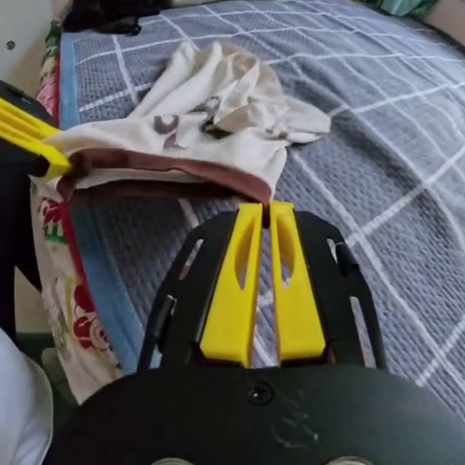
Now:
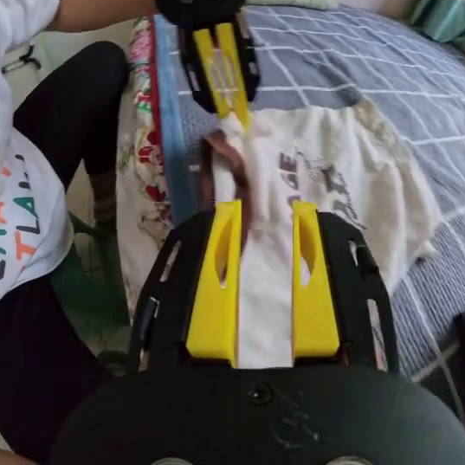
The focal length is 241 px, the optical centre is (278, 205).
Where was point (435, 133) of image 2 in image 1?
[448, 150]
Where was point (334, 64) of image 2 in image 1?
[312, 76]
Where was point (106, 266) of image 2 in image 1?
hidden
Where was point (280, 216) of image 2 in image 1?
hidden
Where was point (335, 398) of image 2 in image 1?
on the gripper
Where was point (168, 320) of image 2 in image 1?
on the gripper
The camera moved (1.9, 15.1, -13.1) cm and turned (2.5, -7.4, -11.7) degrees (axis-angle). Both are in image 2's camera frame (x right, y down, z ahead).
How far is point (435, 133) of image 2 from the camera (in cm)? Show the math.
Match in image 1: (448, 150)
Lens distortion: too large to triangulate
Depth by eye ≈ 48.0 cm
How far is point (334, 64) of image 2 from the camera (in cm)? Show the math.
Match in image 1: (312, 76)
Lens distortion: too large to triangulate
Depth by eye ≈ 52.9 cm
